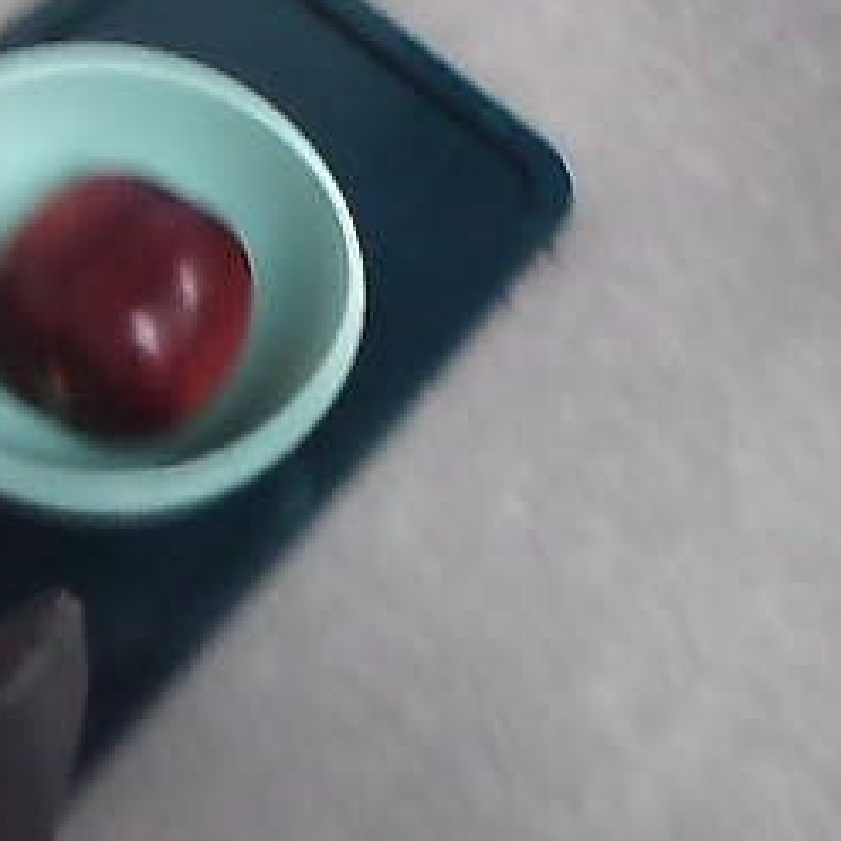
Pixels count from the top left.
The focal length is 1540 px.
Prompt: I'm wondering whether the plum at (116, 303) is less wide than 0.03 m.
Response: No

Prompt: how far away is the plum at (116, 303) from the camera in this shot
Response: About 0.372 m

